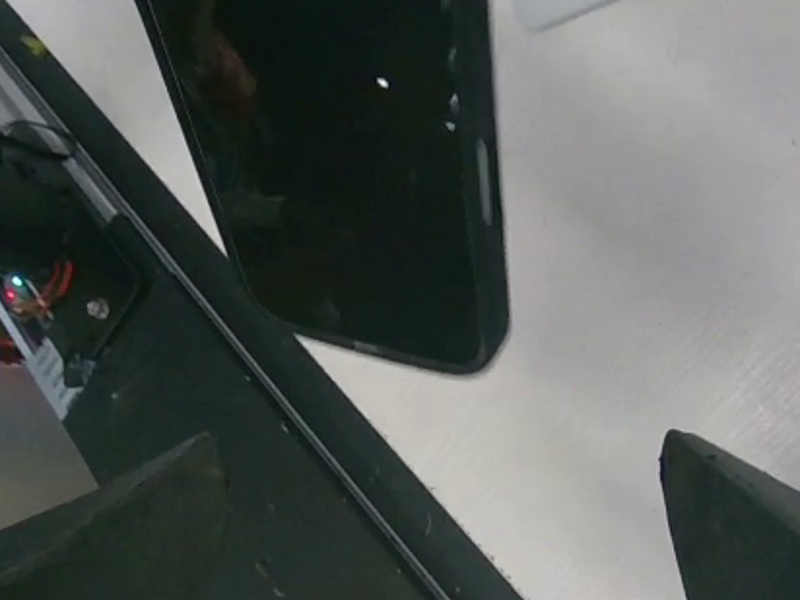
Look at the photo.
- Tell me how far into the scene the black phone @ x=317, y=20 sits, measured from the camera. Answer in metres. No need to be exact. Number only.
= 0.14
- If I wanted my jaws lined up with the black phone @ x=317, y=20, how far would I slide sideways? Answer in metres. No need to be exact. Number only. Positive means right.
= -0.02
